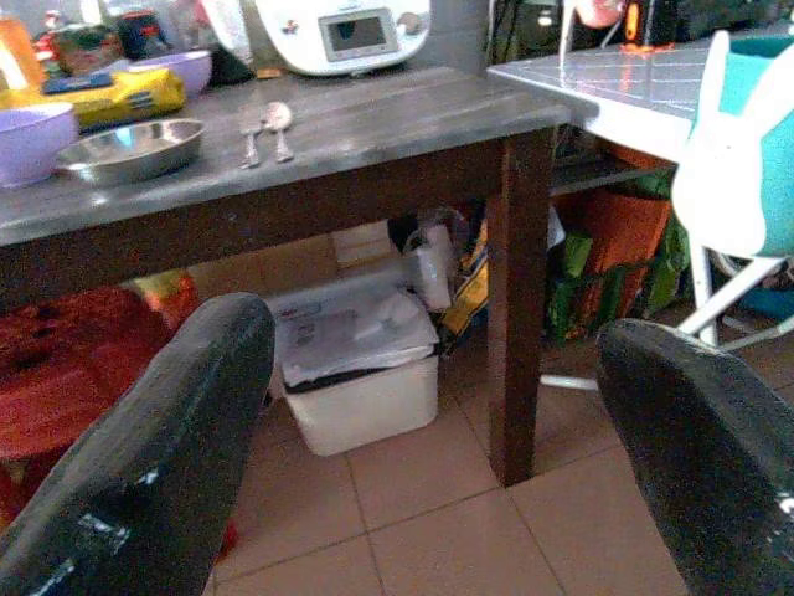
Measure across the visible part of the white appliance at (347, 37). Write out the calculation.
Actual span ≈ 25.6 cm
Endpoints: (271, 37), (426, 37)
Apparent span = 426 − 271 = 155 px
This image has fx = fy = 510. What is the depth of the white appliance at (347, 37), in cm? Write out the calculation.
Distance = focal length × actual span ÷ apparent span = 510 × 25.6 ÷ 155 = 84.2 cm
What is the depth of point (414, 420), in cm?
111.7
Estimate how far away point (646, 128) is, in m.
0.539
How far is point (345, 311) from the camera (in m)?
1.085
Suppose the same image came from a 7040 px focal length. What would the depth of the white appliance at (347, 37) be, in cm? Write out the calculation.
Distance = focal length × actual span ÷ apparent span = 7040 × 25.6 ÷ 155 = 1162.7 cm
